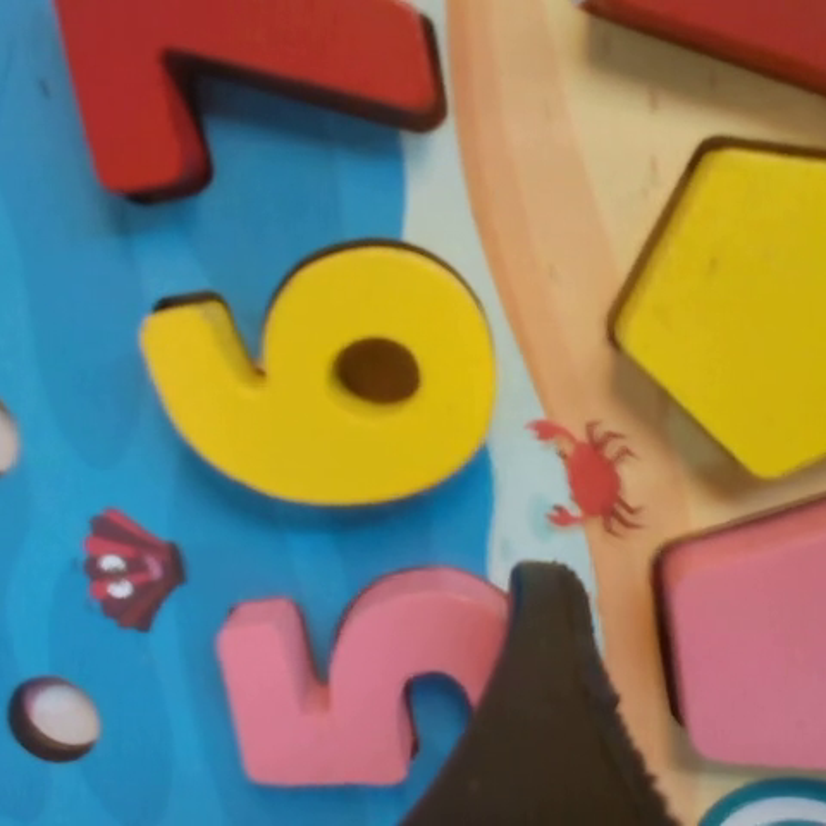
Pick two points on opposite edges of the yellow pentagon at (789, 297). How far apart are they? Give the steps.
Physical size: about 3.5 cm
Endpoints: (765, 478), (810, 150)
Size in the image = sqrt((810 - 765)^2 + (478 - 150)^2) = 331 px
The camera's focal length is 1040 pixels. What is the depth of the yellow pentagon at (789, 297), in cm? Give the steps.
Depth = focal length * physical size / size in the image = 1040 * 3.5 / 331 = 11.0 cm
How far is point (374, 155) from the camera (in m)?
0.117
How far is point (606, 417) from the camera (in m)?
0.121
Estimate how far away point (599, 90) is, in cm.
11.3
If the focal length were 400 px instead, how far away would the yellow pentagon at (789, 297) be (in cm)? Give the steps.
Depth = focal length * physical size / size in the image = 400 * 3.5 / 331 = 4.2 cm
